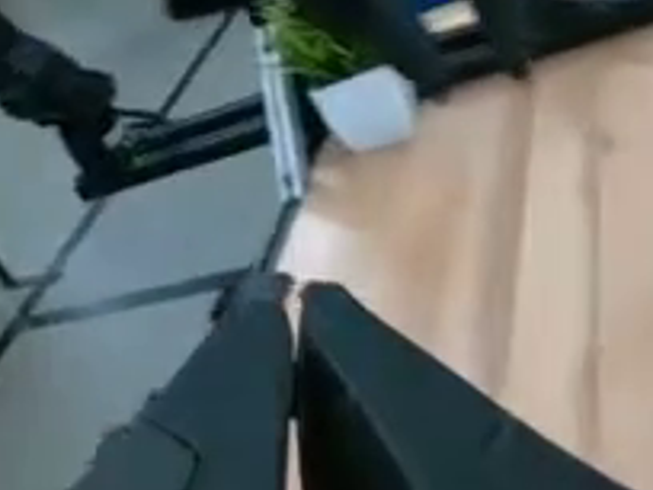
<question>Quick one: the surface at 123,344 nearer the lens than the surface at 612,145? Return a boolean.</question>
<answer>False</answer>
<question>Quick one: the surface at 222,392 nearer the lens than the surface at 168,123? Return a boolean.</question>
<answer>True</answer>
<question>Quick one: the surface at 30,100 nearer the lens than the surface at 619,318? Return a boolean.</question>
<answer>False</answer>
